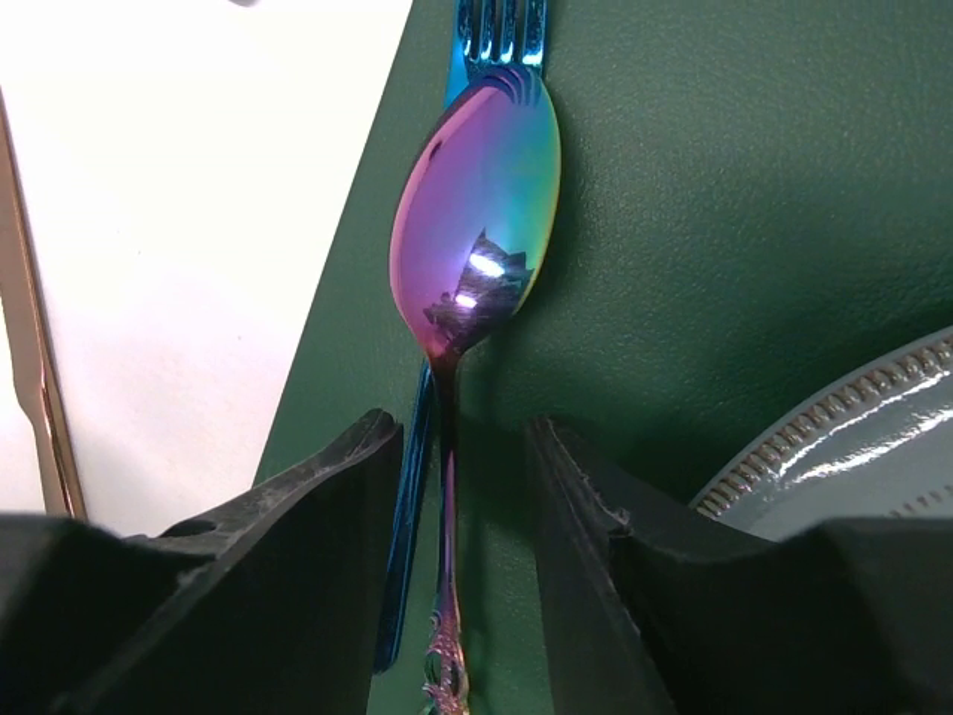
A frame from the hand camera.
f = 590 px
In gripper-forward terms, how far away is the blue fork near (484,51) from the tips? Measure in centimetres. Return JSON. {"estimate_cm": 6.1}
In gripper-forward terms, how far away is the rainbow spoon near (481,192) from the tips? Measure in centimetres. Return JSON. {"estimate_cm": 2.4}
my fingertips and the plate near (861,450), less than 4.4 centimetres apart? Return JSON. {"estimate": false}
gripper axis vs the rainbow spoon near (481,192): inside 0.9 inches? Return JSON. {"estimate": false}
